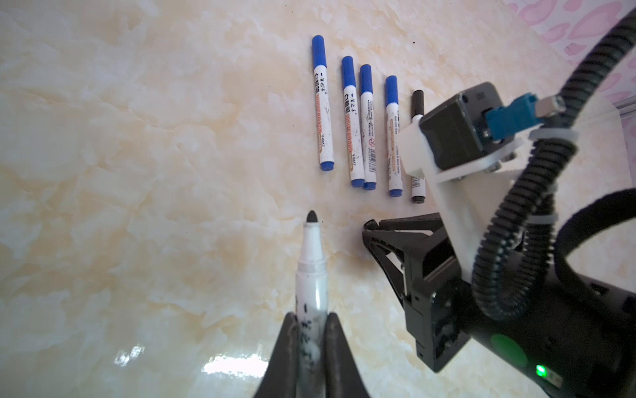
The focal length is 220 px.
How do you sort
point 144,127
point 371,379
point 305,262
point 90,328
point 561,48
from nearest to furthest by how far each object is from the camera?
point 305,262 → point 90,328 → point 144,127 → point 371,379 → point 561,48

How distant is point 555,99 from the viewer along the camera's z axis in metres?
0.084

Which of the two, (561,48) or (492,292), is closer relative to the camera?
(492,292)

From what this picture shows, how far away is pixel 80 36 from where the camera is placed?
168mm

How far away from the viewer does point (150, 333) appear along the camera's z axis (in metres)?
0.152

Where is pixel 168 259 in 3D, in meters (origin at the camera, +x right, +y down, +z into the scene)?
(-0.104, 0.042, 0.163)

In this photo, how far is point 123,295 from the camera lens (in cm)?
15.0

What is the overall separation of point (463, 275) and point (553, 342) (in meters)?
0.039

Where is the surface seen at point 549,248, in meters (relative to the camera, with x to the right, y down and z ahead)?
(0.113, 0.022, 0.105)

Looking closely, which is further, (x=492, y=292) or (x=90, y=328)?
(x=90, y=328)

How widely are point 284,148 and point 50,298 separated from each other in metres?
0.186

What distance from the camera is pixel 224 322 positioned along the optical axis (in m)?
0.169

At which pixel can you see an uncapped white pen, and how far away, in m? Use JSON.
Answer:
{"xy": [312, 272], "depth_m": 0.083}

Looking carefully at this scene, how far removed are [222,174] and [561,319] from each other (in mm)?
217

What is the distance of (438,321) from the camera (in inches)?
4.91

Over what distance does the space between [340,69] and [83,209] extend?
0.259 meters

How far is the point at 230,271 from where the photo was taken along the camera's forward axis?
177mm

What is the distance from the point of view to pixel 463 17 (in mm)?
378
